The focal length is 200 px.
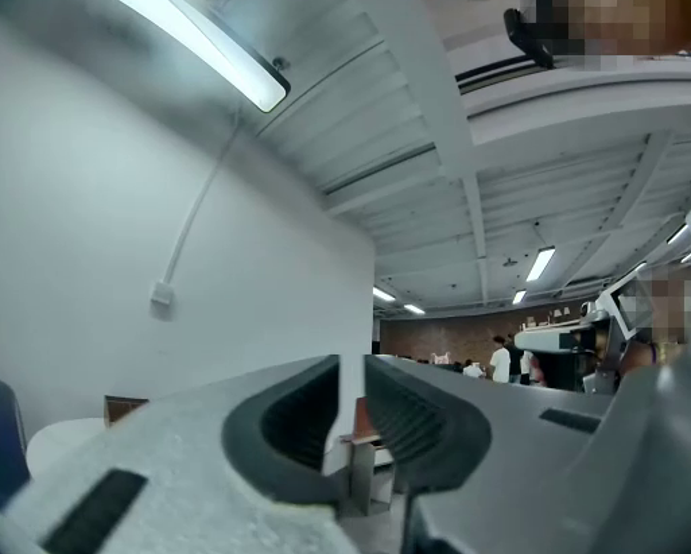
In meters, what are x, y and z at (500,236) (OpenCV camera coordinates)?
(2.127, -0.517, 2.331)

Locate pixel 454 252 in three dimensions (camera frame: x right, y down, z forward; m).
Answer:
(1.693, -0.355, 2.893)

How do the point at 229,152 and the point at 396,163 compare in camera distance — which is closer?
the point at 229,152

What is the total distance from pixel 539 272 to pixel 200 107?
172.85 inches

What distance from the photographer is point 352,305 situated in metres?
2.098

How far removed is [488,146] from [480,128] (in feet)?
0.528

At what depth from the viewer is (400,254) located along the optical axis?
3125 mm

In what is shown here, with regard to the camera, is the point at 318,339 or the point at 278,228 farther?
the point at 318,339

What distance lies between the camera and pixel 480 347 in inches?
192.60

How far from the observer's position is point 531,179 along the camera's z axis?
137.1cm

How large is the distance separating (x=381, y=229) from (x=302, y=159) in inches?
53.61

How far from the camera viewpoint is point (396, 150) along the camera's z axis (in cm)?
136.1

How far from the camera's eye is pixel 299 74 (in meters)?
0.863

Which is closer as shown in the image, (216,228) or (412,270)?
(216,228)

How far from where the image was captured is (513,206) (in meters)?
1.758

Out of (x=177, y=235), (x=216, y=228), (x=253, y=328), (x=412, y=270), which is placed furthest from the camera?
(x=412, y=270)

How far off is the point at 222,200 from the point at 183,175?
0.888ft

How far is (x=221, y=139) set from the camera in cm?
106.4

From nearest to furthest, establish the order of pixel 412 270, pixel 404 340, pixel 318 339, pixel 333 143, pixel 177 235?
pixel 177 235 < pixel 333 143 < pixel 318 339 < pixel 412 270 < pixel 404 340

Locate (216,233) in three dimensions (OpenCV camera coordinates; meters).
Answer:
(-0.749, -0.236, 1.048)

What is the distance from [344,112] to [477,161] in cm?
96.7

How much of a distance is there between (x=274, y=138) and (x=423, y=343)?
6.134m

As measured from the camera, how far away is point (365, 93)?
3.170 ft
